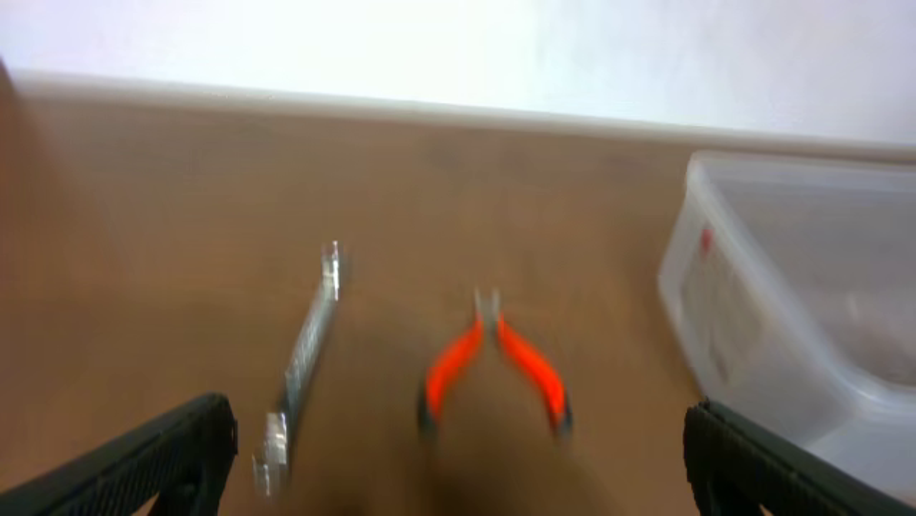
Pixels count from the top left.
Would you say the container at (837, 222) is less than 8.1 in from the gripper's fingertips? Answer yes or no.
No
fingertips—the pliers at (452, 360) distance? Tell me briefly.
Around 7.3 in, I'd say.
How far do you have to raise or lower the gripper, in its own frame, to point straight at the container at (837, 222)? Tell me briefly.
It's 2.0 in down.
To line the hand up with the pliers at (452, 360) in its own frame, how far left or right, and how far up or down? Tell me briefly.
Move the gripper 0.2 in left and 4.2 in down.
